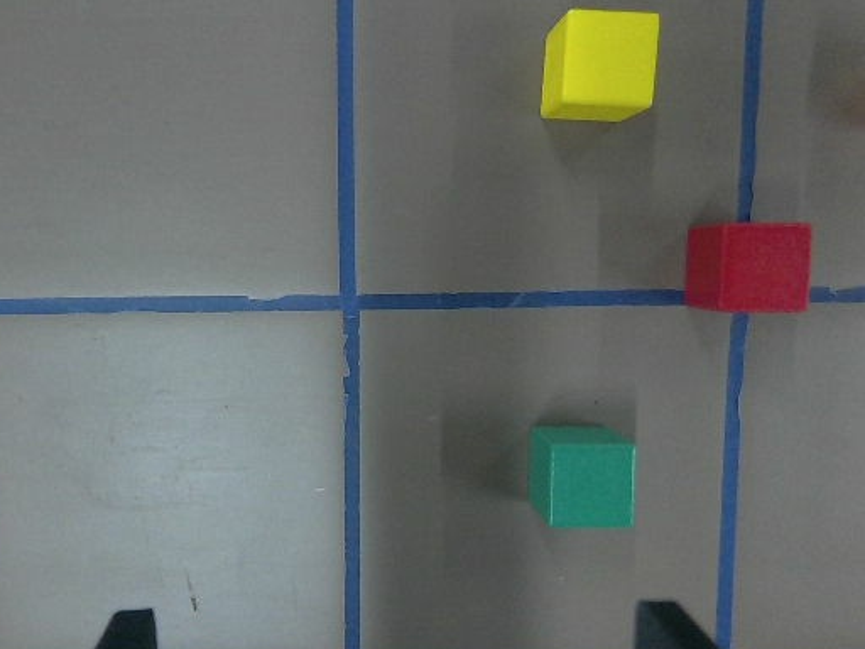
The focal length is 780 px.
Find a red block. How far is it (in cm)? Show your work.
Pixel: (747, 266)
Opposite edges: (748, 223), (748, 311)
Size in the image = 311 − 223 = 88 px
Real size ≈ 4.8 cm
Distance from the camera = focal length × real size ÷ size in the image = 780 × 4.8 ÷ 88 = 42.5 cm
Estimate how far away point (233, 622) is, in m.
0.506
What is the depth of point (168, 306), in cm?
48.5
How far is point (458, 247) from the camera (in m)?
0.480
